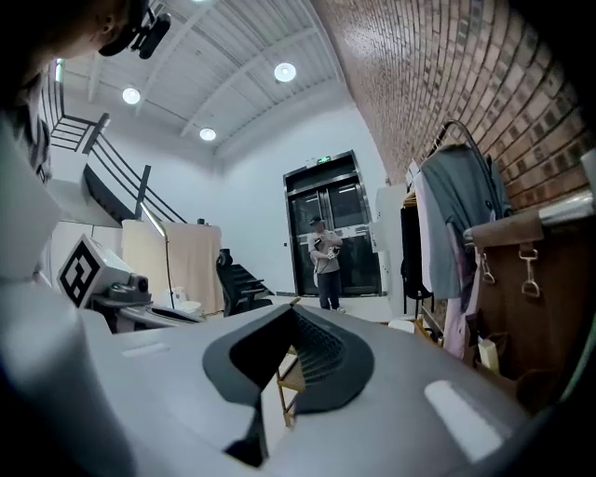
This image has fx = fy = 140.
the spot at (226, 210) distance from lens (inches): 180.3
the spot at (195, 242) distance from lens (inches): 93.6
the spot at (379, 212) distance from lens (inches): 80.0
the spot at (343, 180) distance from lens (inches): 119.9
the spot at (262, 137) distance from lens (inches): 159.4
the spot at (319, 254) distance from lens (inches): 80.5
